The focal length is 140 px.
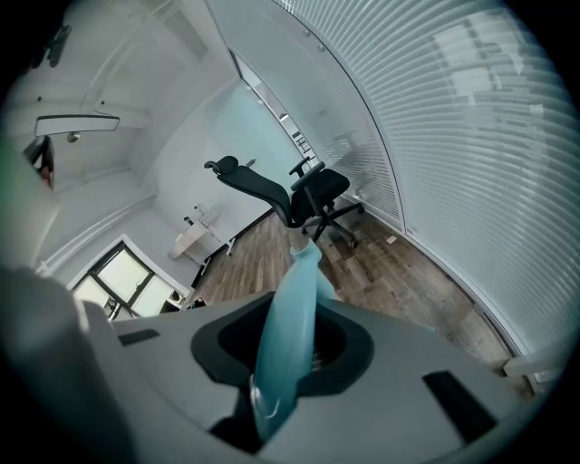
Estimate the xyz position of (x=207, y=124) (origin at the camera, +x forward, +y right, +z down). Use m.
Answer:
(1.888, -1.506, -1.864)

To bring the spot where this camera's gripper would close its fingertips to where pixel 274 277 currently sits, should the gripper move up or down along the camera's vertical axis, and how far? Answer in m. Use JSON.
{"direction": "down", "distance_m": 0.443}

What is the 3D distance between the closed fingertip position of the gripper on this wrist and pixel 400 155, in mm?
687

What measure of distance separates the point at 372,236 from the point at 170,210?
12.193 ft

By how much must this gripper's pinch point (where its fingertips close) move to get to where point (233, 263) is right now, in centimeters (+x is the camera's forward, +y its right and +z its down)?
(206.1, -95.8, 54.7)

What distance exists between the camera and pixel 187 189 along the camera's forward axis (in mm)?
2375

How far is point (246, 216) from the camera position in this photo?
278.5 centimetres

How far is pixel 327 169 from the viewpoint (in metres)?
1.173

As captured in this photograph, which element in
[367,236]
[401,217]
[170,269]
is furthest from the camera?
[170,269]

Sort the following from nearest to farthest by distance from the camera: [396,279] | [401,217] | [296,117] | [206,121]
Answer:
[396,279] < [401,217] < [296,117] < [206,121]

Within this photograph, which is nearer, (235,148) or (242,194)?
(235,148)

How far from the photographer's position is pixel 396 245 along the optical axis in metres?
0.751

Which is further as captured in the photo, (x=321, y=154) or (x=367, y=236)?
(x=321, y=154)

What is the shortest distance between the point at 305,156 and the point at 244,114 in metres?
1.356

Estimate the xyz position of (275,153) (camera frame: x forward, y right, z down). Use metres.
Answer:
(2.269, -0.261, -1.332)

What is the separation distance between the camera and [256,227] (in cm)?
281.1

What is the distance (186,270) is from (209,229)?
132.0cm

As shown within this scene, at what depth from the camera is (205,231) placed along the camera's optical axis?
2.191 metres

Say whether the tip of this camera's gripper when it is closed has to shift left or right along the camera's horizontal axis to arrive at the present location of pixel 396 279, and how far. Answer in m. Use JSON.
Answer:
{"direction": "right", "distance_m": 0.590}

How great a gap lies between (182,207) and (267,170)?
2046mm

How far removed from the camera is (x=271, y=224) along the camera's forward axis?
245.1cm

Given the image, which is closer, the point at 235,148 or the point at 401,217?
the point at 401,217

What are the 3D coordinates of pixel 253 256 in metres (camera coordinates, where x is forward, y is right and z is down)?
(1.921, -0.541, 0.424)

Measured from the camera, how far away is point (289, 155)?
230.6 centimetres

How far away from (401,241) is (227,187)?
8.960ft

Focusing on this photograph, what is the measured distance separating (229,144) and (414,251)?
2852 mm

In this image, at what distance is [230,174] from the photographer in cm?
91.4
